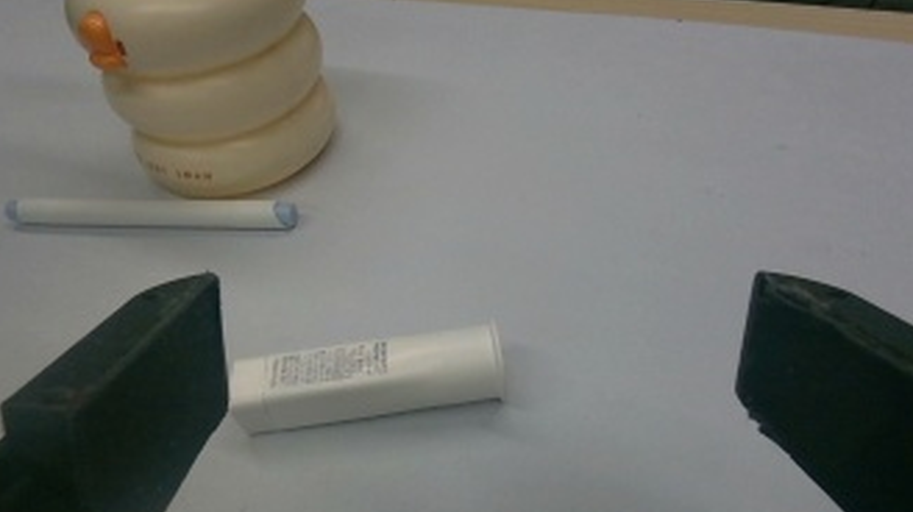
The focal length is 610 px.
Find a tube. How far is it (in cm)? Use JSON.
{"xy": [368, 377], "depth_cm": 18.9}
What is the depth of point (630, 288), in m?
0.232
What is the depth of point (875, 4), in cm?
157.2
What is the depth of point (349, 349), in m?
0.197
